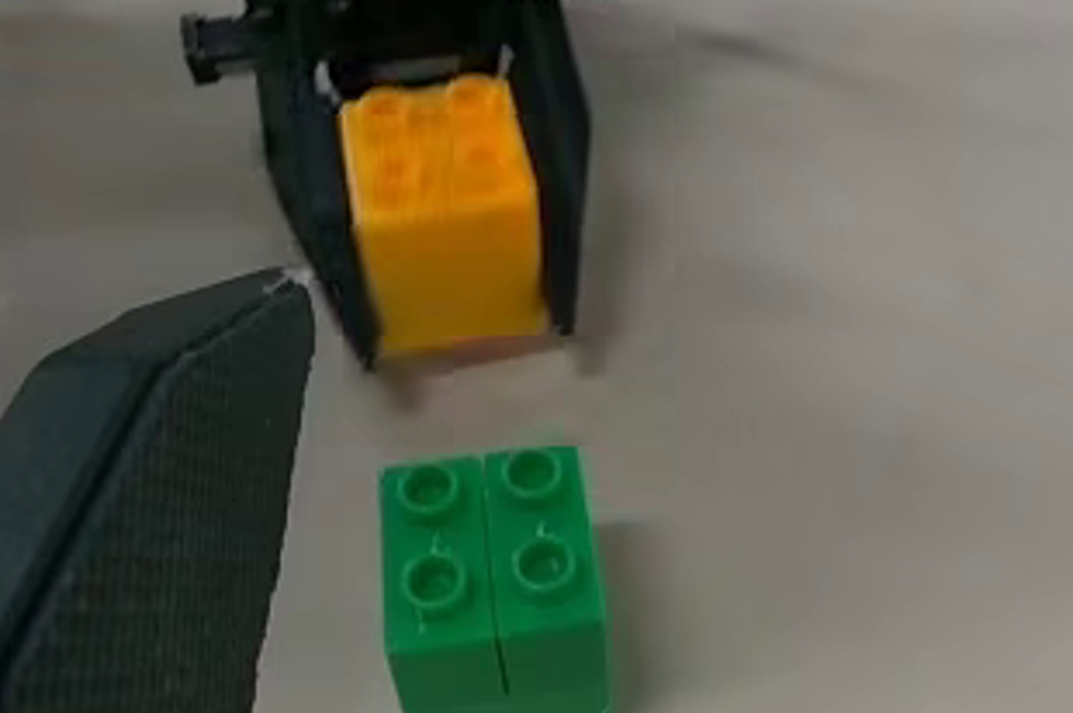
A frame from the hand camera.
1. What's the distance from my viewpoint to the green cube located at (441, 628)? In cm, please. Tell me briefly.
It's about 17.8 cm away.
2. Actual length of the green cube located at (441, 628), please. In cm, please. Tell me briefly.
3.2 cm or so.
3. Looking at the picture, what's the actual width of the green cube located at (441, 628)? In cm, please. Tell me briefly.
Somewhere near 1.4 cm.
